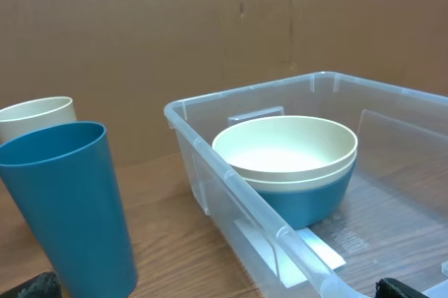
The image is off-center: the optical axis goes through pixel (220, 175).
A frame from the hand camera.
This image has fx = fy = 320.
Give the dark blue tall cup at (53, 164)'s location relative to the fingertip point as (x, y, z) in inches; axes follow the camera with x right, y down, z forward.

(-4.7, -1.7, 5.3)

